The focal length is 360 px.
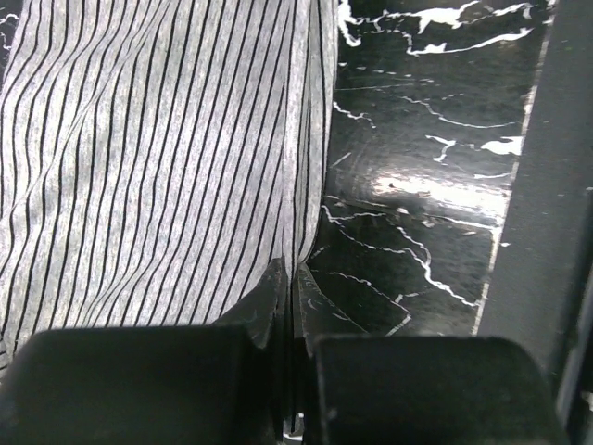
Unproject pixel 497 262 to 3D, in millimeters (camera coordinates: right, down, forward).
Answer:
(77, 14, 139)

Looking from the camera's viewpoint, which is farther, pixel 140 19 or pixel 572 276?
pixel 140 19

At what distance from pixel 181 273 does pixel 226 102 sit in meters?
0.077

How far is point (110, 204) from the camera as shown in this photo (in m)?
0.162

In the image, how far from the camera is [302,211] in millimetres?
152

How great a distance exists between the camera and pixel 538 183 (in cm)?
13.5

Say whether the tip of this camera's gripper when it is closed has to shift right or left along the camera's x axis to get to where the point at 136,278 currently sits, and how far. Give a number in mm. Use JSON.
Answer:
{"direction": "left", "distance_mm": 72}

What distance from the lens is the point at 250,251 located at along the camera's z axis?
15.8 centimetres

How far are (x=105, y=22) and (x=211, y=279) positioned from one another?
0.127 m

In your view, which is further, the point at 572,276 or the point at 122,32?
the point at 122,32

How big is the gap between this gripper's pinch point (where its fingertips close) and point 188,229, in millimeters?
51

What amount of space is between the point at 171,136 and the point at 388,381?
0.146 metres

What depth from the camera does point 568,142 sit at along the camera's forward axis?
0.134m

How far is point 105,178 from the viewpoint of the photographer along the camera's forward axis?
16.1 cm

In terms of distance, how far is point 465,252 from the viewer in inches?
5.51

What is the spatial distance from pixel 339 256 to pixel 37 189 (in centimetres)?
14.0

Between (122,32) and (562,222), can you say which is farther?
(122,32)

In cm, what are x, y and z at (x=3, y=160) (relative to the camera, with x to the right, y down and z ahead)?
(-13.8, -3.0, 16.7)

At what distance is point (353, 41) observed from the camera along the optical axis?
5.86 inches

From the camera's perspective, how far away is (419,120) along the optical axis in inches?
5.64

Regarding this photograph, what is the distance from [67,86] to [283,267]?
0.131 m

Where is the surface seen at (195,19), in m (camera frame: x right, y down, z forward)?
(-0.043, -0.088, 0.152)

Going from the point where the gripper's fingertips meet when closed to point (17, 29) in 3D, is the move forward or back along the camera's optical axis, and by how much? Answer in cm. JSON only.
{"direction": "forward", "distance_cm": 2.7}

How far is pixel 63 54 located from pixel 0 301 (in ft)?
0.392

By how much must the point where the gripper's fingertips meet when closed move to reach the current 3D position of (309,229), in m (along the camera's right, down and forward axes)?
(0.007, -0.018, 0.003)
